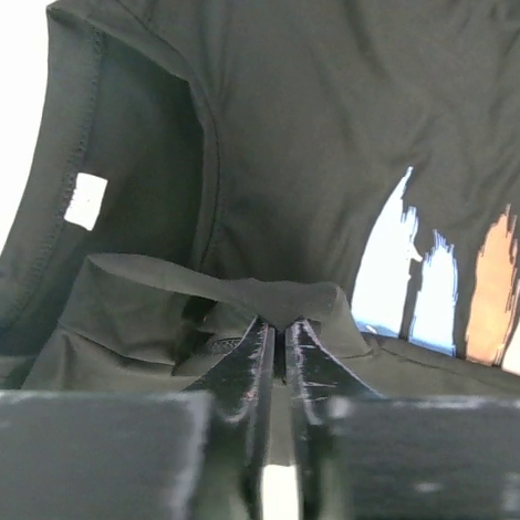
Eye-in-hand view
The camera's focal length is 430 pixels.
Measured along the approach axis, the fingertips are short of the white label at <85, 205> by 8 centimeters.
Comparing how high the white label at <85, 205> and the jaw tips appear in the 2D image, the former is higher.
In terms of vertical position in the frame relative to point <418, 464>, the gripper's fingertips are further up.
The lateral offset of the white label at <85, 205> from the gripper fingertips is 10 centimeters left.
